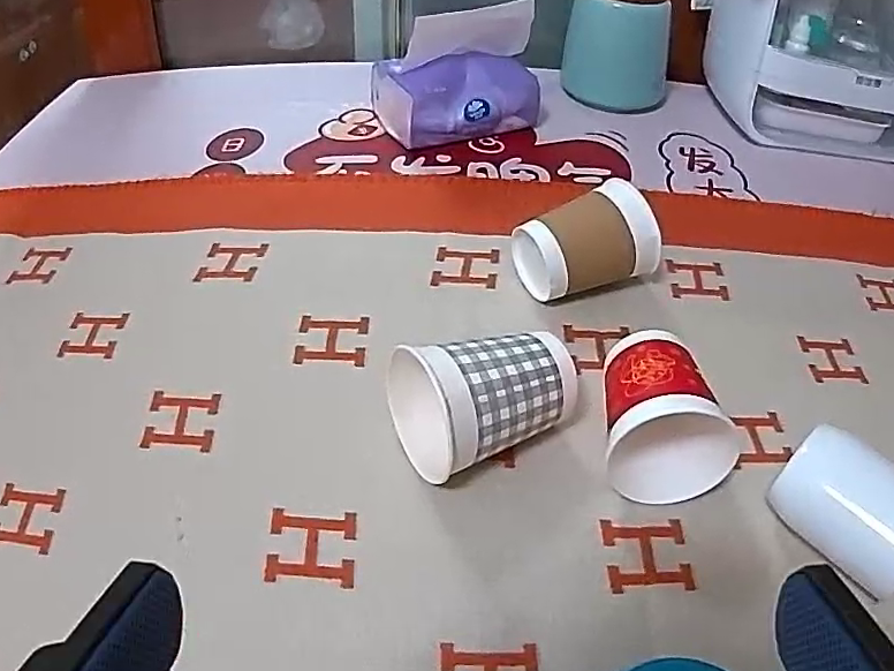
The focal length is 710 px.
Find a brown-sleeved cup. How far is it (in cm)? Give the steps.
Position in the image: (598, 241)
Endpoints: (520, 281), (653, 215)
Apparent span = √((653 − 520)² + (281 − 215)²) = 148 px
True span ≈ 10.1 cm
Distance from the camera = focal length × true span / apparent span = 710 × 10.1 / 148 = 48.5 cm
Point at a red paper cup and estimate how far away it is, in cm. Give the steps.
Position in the image: (675, 444)
Endpoints: (671, 334), (675, 502)
Apparent span = √((675 − 671)² + (502 − 334)²) = 168 px
True span ≈ 9.2 cm
Distance from the camera = focal length × true span / apparent span = 710 × 9.2 / 168 = 38.9 cm
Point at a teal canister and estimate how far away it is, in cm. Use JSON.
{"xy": [618, 38], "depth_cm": 63.2}
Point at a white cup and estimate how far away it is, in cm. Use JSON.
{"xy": [841, 496], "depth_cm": 32.3}
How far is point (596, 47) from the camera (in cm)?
65.0
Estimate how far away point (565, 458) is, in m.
0.39
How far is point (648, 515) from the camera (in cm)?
36.8
